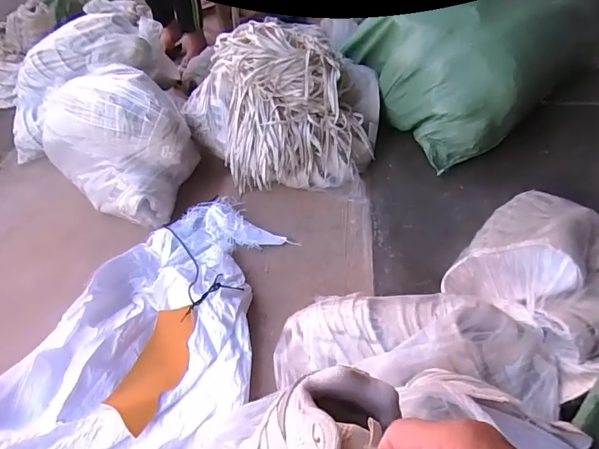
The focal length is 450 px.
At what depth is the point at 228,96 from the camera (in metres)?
1.218

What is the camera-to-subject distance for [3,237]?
1.177 m

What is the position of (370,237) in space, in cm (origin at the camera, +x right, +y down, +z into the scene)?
(17.2, 3.1, 108.2)

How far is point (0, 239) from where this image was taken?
1176 millimetres

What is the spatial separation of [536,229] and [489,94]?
1.547ft

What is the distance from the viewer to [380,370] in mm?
697

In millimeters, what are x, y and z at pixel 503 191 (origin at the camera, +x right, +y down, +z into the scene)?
(538, -86, 1174)

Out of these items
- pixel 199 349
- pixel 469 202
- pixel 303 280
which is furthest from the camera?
pixel 469 202

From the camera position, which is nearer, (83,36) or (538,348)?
(538,348)

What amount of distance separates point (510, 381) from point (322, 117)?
0.775m

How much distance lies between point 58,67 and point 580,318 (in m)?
1.523

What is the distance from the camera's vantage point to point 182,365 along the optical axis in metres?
0.832

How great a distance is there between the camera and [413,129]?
1.286 m

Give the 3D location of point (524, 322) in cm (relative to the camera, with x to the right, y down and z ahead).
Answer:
(34.8, 15.2, 68.8)

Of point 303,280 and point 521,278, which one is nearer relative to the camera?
point 521,278

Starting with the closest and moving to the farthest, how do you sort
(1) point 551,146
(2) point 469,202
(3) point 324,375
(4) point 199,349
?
(3) point 324,375, (4) point 199,349, (2) point 469,202, (1) point 551,146

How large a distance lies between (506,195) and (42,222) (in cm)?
123.2

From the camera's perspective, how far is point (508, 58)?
1064mm

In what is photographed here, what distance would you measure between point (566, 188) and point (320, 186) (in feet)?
2.181

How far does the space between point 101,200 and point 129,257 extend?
275mm

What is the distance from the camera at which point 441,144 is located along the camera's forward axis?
1190mm

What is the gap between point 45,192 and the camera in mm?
1284

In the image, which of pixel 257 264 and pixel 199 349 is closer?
pixel 199 349
